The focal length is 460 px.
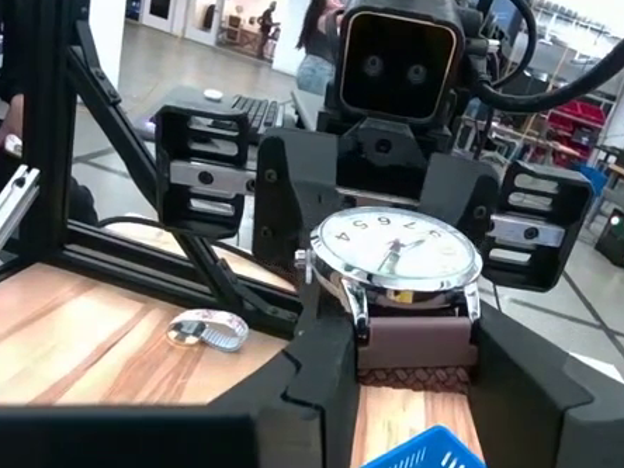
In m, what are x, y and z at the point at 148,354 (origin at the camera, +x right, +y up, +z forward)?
(-0.153, -0.115, 0.455)

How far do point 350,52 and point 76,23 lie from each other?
0.38 metres

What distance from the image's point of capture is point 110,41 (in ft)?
11.64

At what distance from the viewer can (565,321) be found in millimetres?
2842

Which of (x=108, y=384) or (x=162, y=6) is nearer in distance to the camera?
(x=108, y=384)

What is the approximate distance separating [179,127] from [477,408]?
6.22 inches

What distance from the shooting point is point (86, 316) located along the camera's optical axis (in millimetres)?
484

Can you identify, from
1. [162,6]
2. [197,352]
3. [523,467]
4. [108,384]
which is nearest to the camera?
[523,467]

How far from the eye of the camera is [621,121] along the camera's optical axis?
4.60m

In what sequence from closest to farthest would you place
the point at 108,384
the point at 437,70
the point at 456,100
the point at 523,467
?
the point at 523,467
the point at 437,70
the point at 456,100
the point at 108,384

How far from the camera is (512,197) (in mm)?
189

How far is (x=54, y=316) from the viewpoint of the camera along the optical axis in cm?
47.4

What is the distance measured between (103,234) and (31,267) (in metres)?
0.09

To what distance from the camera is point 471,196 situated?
0.564 ft

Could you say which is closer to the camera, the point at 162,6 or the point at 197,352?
the point at 197,352

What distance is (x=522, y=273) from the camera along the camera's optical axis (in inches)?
7.88

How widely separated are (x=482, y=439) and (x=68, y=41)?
1.654 ft

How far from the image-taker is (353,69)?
18.6 cm

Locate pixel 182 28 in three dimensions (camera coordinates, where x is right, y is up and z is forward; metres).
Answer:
(-1.386, 2.223, 5.156)

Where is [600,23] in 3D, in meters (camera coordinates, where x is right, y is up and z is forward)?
(2.862, 2.100, 4.208)

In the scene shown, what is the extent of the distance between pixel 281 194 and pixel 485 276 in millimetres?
100

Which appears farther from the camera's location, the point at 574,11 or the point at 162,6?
the point at 162,6

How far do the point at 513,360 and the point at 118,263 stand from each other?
555 millimetres
